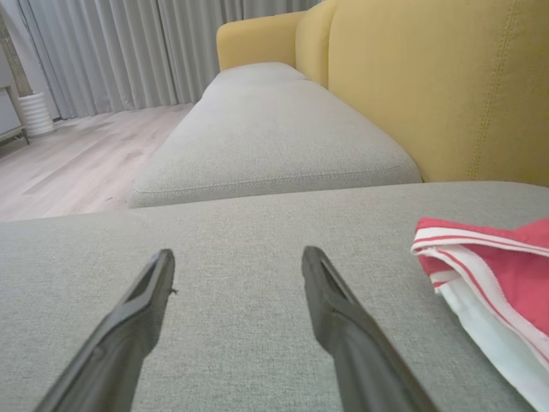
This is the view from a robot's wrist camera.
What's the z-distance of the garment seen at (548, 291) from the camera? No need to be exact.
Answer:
Around 18cm
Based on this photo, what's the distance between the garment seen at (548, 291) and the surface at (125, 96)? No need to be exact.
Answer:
Around 393cm
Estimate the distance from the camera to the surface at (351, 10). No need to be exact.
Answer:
Around 111cm
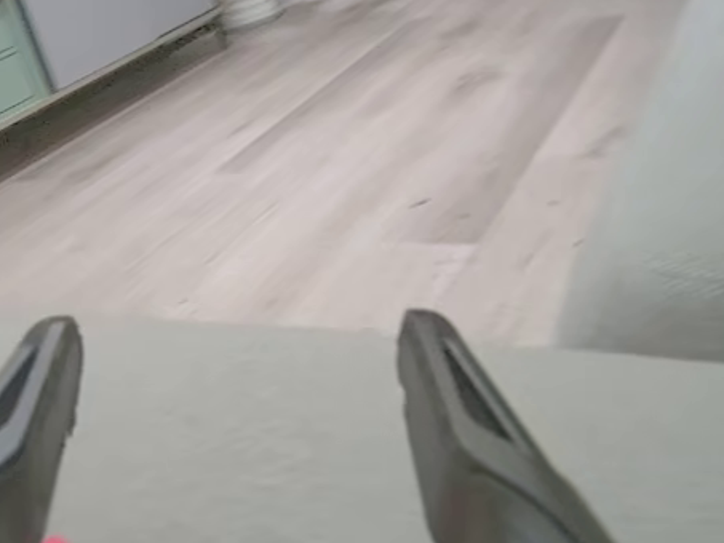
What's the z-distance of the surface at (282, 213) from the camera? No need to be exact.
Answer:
Around 151cm
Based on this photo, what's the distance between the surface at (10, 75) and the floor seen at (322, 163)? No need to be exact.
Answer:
Around 106cm
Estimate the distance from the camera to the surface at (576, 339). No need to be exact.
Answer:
Around 52cm
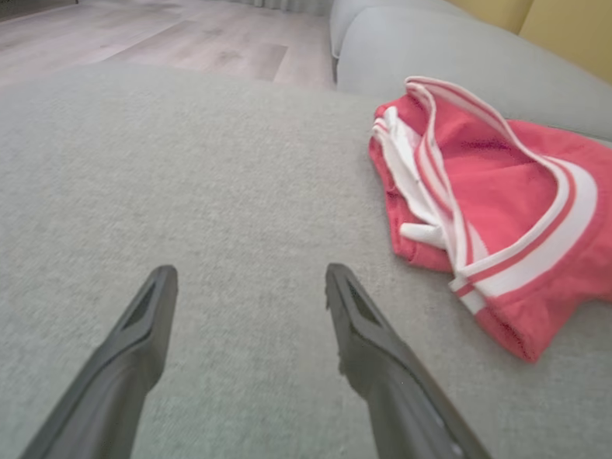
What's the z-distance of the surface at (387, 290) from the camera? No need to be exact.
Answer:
Around 19cm
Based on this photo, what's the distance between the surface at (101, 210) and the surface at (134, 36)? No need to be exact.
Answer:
Around 214cm
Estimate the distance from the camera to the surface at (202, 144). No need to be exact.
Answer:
Around 27cm
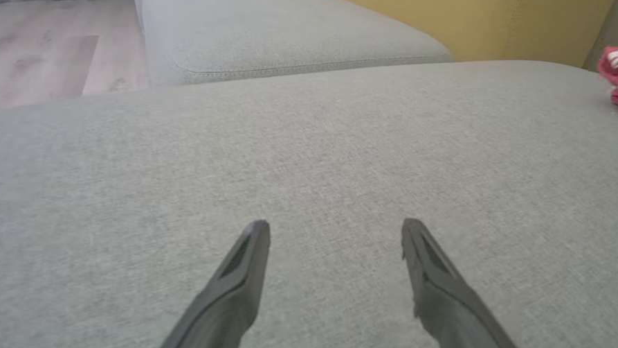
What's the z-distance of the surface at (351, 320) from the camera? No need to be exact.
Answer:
Around 13cm
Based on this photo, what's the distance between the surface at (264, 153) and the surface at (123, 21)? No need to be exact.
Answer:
Around 252cm
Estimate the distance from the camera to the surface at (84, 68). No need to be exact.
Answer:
Around 153cm
